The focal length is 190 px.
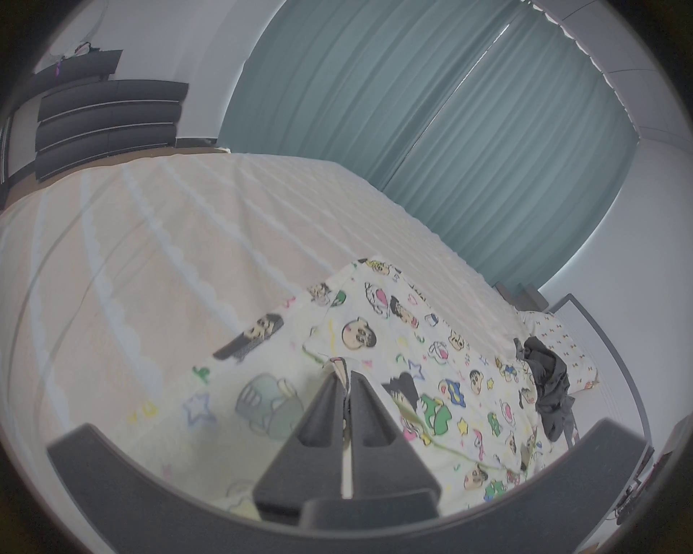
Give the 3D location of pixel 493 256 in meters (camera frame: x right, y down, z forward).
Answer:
(1.206, -0.160, 1.267)

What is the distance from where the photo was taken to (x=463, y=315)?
42.6 cm

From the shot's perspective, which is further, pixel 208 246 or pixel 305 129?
pixel 305 129

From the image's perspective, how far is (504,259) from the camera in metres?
1.246

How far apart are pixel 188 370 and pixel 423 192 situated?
1.464m

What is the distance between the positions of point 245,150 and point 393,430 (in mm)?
2079

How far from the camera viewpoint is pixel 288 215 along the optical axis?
1.026ft

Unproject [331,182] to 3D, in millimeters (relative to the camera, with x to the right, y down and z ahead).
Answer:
(-51, -342, 632)

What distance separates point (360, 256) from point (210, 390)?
0.973 ft

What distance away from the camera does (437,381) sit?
21.3 centimetres

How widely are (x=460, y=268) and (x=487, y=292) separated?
23.9cm

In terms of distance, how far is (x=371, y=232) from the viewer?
1.524 feet

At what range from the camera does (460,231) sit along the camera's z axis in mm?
1262

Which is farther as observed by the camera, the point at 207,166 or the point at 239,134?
the point at 239,134

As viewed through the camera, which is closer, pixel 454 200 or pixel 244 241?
pixel 244 241

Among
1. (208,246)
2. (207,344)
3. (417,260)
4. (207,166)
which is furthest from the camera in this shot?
(417,260)

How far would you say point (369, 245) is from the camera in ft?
1.318

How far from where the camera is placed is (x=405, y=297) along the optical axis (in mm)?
316

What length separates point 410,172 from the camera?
117.3 cm

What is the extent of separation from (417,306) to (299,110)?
5.448ft

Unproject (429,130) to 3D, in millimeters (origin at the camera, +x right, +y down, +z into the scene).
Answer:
(568, -986, 991)

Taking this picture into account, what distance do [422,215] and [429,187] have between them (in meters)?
0.207

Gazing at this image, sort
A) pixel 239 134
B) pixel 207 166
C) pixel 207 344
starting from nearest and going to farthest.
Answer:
pixel 207 344 → pixel 207 166 → pixel 239 134
